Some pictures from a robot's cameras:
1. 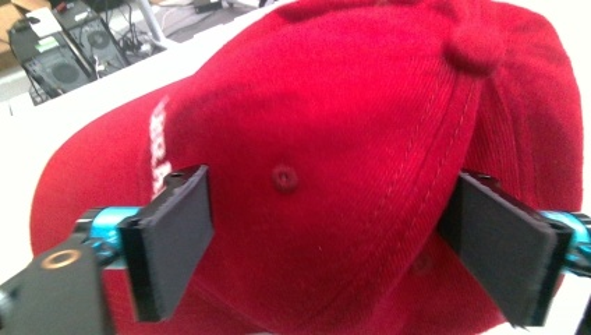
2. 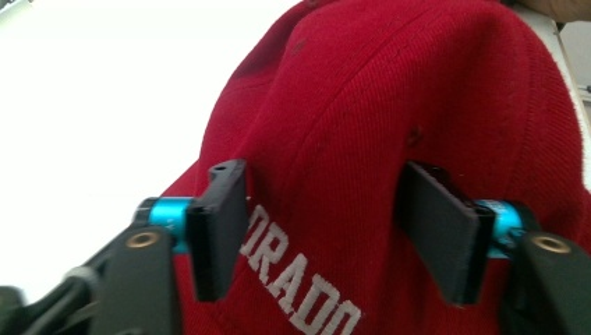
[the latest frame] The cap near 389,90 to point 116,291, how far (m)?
0.079
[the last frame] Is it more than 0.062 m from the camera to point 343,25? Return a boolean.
True
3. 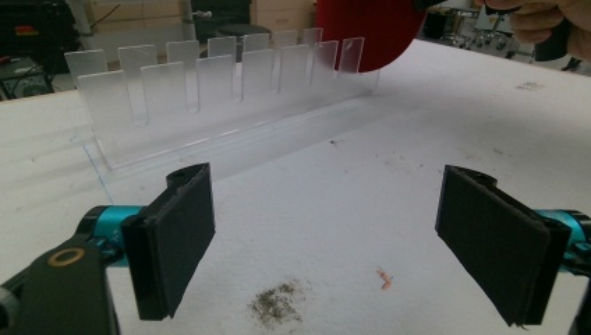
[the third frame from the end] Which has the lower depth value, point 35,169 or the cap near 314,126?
cap near 314,126
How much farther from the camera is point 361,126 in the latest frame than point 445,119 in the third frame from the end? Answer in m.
0.205
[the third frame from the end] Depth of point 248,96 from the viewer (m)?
0.099
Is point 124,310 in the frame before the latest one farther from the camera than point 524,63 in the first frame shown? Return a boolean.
False
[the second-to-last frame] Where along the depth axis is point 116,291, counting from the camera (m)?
0.051
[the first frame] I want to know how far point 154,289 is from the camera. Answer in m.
0.065
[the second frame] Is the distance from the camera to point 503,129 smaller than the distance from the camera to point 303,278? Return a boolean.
True
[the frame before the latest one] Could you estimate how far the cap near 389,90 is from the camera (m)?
0.085
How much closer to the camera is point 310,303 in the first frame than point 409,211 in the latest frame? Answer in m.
0.101
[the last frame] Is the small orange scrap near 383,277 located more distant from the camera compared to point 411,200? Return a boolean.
False
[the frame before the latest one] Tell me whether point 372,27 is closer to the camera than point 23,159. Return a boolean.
True
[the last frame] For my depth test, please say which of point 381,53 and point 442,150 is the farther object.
point 381,53
